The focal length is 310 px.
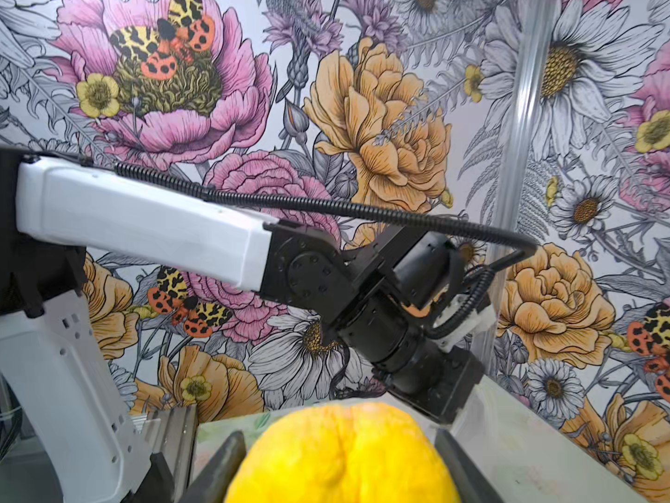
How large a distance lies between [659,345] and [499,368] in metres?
0.356

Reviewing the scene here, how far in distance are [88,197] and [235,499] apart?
9.10 inches

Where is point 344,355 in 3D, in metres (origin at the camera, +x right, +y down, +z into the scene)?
(0.023, 0.234, 0.733)

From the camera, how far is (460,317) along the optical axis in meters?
0.286

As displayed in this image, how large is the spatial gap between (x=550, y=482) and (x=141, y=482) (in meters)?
0.617

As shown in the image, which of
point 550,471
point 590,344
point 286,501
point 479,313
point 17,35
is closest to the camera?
point 286,501

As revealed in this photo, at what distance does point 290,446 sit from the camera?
6.9 centimetres

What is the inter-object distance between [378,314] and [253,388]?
1.699 ft

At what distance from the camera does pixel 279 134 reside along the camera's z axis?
0.599m

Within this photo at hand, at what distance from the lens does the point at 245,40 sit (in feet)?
1.825

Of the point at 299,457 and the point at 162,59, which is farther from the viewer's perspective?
the point at 162,59

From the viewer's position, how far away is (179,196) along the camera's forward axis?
0.769 feet

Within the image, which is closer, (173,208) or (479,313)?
(173,208)

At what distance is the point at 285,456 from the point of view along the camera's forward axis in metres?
0.067

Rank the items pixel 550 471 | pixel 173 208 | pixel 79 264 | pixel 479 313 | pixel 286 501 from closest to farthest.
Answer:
pixel 286 501 < pixel 173 208 < pixel 79 264 < pixel 479 313 < pixel 550 471

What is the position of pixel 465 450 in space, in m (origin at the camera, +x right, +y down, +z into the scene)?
(0.140, 0.199, 0.321)

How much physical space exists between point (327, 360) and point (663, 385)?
60.4 cm

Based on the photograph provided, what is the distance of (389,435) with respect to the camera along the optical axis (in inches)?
2.86

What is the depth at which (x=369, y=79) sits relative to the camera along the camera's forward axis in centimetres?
63.0

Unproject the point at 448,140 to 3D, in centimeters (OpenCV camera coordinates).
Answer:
(25.4, -22.9, 70.7)

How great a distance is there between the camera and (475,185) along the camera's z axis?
29.65 inches

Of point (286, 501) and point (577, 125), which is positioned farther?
point (577, 125)

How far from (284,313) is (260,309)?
0.051m
